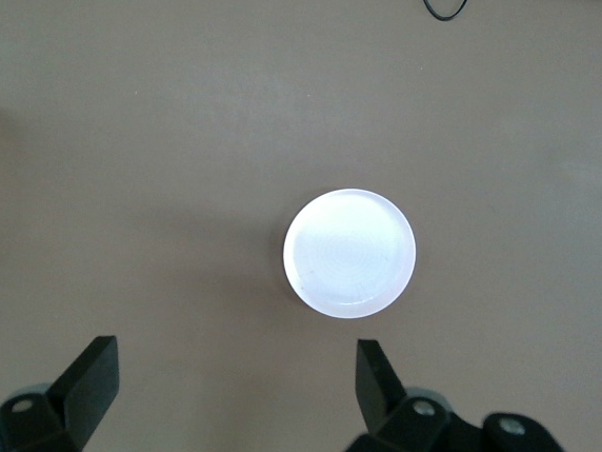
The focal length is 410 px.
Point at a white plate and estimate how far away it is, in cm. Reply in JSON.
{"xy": [350, 240], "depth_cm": 58.0}
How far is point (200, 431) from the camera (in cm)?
61.7
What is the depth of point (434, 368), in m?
0.603
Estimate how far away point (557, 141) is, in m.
0.570
